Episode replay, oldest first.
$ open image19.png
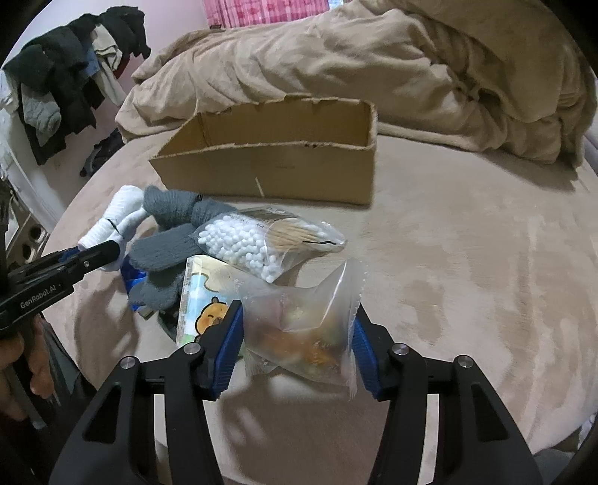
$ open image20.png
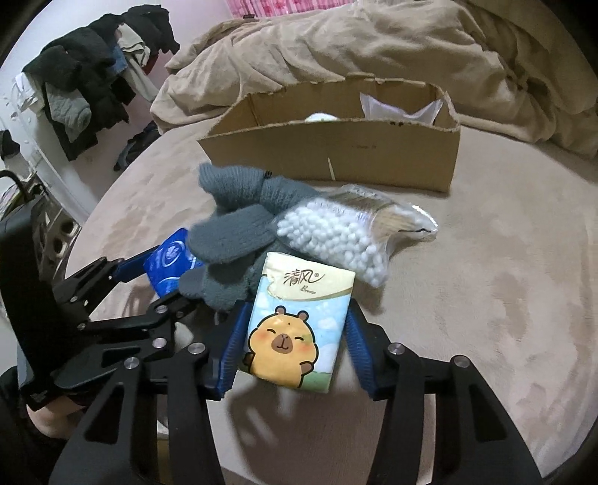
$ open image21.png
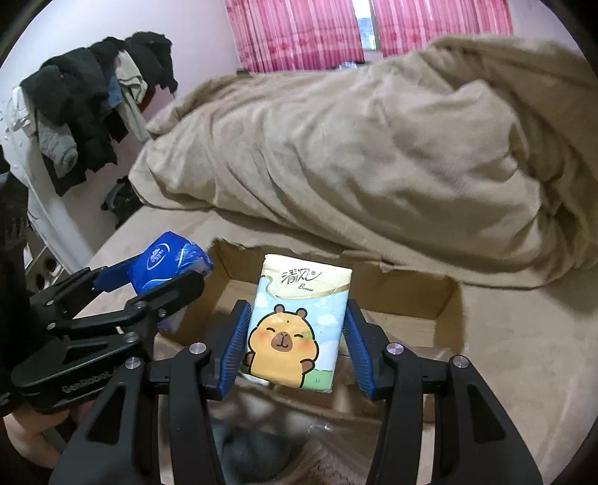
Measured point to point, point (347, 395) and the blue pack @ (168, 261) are 183 millimeters apart.
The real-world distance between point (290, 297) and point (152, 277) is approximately 109 millimeters.
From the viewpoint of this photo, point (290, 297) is 103 millimeters away.
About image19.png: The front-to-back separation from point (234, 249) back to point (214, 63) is 191 millimeters.
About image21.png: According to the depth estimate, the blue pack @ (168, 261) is 149 millimeters from the camera.
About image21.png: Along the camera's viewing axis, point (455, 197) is 178 millimeters out.
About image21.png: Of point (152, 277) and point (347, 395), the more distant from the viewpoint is point (347, 395).
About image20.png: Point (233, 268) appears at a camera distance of 125 millimeters.
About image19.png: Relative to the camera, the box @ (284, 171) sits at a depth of 204 millimeters.
